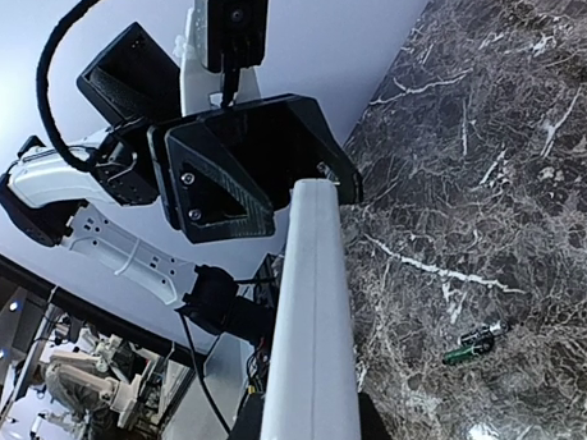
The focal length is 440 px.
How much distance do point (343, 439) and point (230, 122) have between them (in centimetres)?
20.3

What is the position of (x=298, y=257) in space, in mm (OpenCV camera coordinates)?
(1, 10, 115)

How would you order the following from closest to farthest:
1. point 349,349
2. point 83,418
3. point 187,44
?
point 349,349 < point 187,44 < point 83,418

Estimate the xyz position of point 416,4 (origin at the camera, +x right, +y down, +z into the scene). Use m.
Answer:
(0.239, -0.419, 0.761)

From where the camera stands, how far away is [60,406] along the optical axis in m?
3.286

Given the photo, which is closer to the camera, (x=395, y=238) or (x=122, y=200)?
(x=122, y=200)

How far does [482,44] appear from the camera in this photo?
1.563 ft

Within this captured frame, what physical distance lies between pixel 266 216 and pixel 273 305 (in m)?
0.531

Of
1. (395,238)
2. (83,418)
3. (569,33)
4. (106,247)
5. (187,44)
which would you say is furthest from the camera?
(83,418)

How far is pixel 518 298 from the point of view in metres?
0.283

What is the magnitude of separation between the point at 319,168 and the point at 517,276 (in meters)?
0.171

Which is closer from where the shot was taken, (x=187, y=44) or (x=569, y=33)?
(x=187, y=44)

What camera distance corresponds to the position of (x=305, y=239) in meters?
0.123

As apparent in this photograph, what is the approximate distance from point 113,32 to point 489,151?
0.659 metres

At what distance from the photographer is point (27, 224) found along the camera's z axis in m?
0.494

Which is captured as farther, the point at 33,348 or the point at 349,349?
the point at 33,348

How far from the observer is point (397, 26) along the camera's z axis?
76.8 cm

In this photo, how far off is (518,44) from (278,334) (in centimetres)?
45.4

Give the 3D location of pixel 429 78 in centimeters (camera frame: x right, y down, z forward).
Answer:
(19.2, -19.8, 57.7)

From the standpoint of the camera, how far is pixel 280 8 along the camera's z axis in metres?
0.730

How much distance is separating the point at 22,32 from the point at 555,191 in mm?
867

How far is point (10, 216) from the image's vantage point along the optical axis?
48.7 cm

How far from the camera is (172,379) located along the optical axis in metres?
1.107
